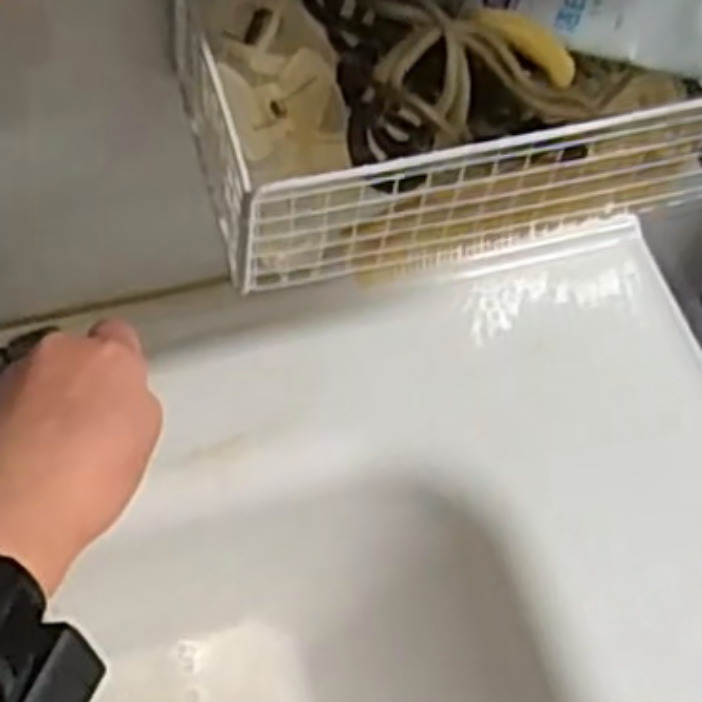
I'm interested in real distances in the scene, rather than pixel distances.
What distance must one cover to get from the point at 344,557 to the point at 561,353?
16.6cm

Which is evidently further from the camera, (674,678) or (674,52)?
(674,678)

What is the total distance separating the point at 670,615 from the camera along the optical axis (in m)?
0.60

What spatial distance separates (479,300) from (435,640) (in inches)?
7.30

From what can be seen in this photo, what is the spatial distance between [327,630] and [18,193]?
294 mm

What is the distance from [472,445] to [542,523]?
0.178ft

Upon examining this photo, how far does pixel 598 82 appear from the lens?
47.8 cm

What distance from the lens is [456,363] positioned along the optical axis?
2.162 ft

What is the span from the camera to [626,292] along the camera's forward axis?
0.69 meters

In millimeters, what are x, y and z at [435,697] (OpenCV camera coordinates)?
(44, 182, 635)

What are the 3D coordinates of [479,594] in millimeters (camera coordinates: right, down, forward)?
(66, 126, 625)

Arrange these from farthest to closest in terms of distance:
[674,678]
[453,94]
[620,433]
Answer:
[620,433] > [674,678] > [453,94]

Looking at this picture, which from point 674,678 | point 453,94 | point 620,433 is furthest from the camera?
point 620,433

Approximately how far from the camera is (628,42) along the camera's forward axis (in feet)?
1.47

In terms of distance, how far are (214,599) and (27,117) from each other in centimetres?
29.2

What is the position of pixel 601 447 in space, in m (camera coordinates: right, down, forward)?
(0.131, 0.051, 0.642)

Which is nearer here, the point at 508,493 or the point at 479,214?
the point at 479,214

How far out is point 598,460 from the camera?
0.64 meters

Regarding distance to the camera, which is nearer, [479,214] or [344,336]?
[479,214]

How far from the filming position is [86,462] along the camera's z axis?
425 mm

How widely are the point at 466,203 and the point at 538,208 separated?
3.5cm

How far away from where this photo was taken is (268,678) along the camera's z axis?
26.58 inches

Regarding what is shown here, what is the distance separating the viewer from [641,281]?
689 mm
